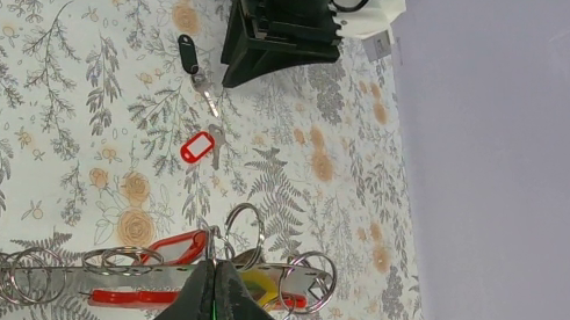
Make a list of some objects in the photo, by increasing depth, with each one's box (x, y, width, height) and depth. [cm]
- red key tag: [180, 131, 35, 32]; 48.9 cm
- black key fob: [178, 35, 22, 40]; 50.8 cm
- silver key: [208, 124, 18, 46]; 51.5 cm

